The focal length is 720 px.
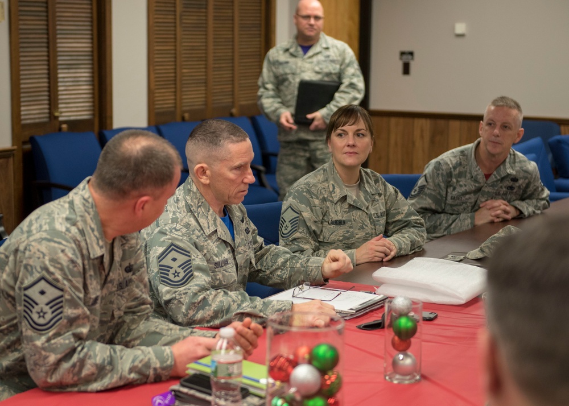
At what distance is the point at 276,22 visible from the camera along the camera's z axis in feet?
23.3

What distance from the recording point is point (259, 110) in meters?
7.08

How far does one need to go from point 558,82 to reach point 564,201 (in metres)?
3.12

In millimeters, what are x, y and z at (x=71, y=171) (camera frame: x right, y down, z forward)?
(-1439, -213, 4867)

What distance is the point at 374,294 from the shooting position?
2.20 metres

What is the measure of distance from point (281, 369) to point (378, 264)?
1.38 metres

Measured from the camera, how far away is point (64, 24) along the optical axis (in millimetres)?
5223

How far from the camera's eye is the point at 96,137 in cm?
544

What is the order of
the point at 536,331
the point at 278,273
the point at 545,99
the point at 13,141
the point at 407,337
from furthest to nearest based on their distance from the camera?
1. the point at 545,99
2. the point at 13,141
3. the point at 278,273
4. the point at 407,337
5. the point at 536,331

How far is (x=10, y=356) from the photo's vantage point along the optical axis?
1638mm

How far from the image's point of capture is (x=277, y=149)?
257 inches

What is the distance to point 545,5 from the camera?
6.80m

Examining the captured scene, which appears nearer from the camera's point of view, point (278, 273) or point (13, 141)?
point (278, 273)

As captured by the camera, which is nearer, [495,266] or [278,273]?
[495,266]

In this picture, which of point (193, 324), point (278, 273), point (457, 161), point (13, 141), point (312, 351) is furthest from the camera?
point (13, 141)

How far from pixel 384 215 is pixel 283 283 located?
778mm

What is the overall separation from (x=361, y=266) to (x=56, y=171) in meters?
2.84

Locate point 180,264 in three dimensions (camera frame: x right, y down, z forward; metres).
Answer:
(-0.29, 0.17, 2.03)

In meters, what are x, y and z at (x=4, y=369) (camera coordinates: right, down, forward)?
(-0.64, 0.38, 1.64)

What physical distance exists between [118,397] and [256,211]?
1573mm

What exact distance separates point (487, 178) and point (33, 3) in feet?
10.8

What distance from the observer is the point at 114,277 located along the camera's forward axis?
5.74 ft

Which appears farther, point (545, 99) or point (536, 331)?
point (545, 99)
